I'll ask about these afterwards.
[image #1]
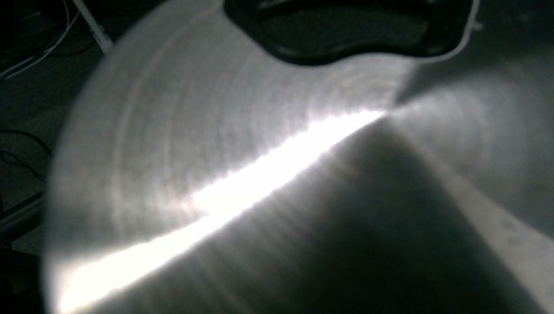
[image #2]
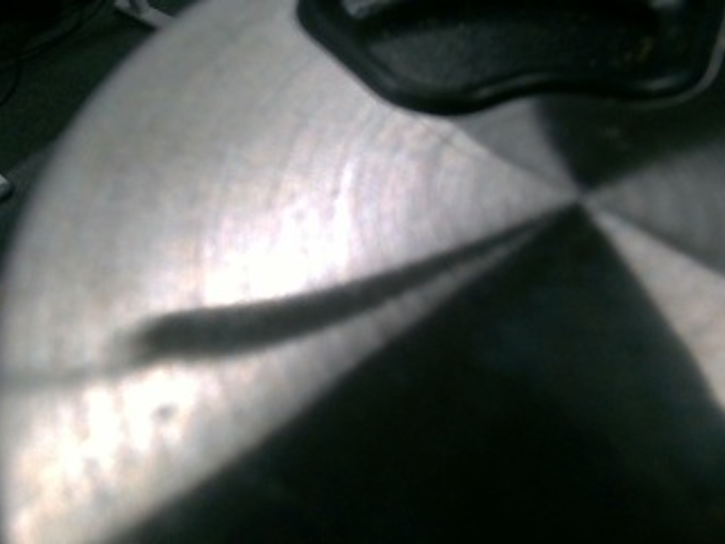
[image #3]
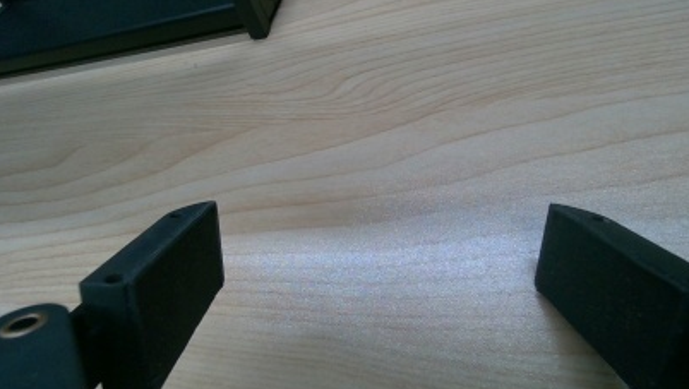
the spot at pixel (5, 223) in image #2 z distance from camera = 1.44m
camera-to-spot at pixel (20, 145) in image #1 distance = 1.37m
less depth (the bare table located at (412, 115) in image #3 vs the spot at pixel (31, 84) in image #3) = the bare table located at (412, 115) in image #3
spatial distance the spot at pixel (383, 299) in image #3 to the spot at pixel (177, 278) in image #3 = 0.04m
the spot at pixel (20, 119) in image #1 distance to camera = 1.45m
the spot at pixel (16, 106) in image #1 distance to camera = 1.49m
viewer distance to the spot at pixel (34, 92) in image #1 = 1.53m
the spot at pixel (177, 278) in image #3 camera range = 0.06m
